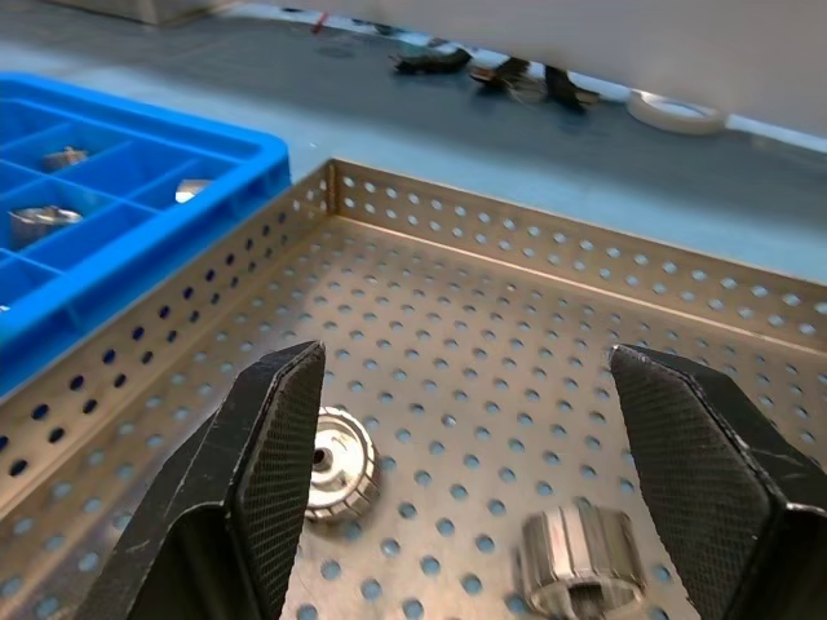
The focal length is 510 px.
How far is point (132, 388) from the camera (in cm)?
21.3
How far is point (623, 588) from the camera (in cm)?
14.3
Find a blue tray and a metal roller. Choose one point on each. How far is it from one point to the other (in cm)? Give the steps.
Blue tray: pixel (73, 278), depth: about 18.3 cm
Metal roller: pixel (578, 554), depth: about 14.3 cm
Offset across the image: about 18.8 cm
Depth offset = 18.3 - 14.3 = 4.0 cm
Straight-line distance = sqrt(offset across the image^2 + depth offset^2) = sqrt(18.8^2 + 4.0^2) = 19.2 cm
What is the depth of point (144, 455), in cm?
19.5
